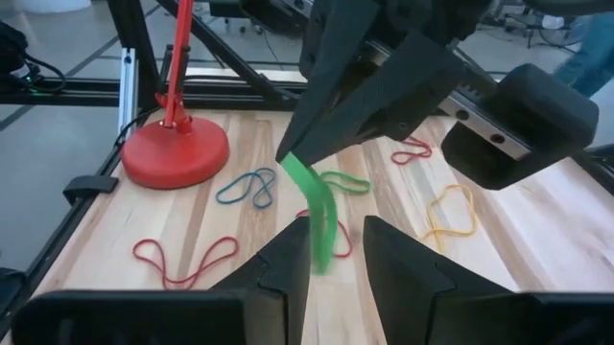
Measure how far point (509,250) and point (47,115) are from each other. Give it in centimetres. A rough figure will do. Answer: 74 cm.
Judging from the image, how far is point (17,103) from point (244,110) (centimetres)? A rough figure will do. Answer: 39 cm.
Checking: how far is point (501,281) from point (285,82) (centimetres)? A rough figure will do. Answer: 50 cm.
Depth of point (509,250) from the viewer (centimetres)? A rough figure will do. Answer: 37 cm.
Tell me the distance from the viewpoint to point (285,82). Give it in centimetres. A rough figure will do. Answer: 64 cm.
Quick one: depth of point (47,115) (centimetres)? A rough figure will do. Answer: 54 cm.
Check which of point (144,222) and point (17,103) is farther from the camera. Answer: Point (17,103).
